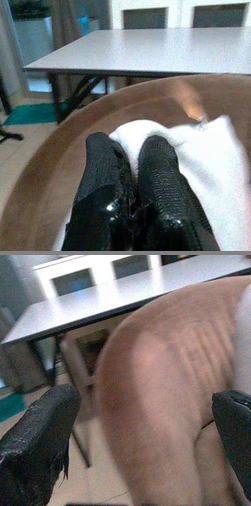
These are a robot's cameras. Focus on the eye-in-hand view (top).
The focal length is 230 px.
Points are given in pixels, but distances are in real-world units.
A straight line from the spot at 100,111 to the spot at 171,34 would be 71.7 cm long.
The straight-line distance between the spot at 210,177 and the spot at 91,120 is 40.0 cm.
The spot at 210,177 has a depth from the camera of 10.5 cm.
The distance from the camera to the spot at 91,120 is 48.9 cm.
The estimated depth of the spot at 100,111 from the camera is 50.2 cm.
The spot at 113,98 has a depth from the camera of 52.2 cm.
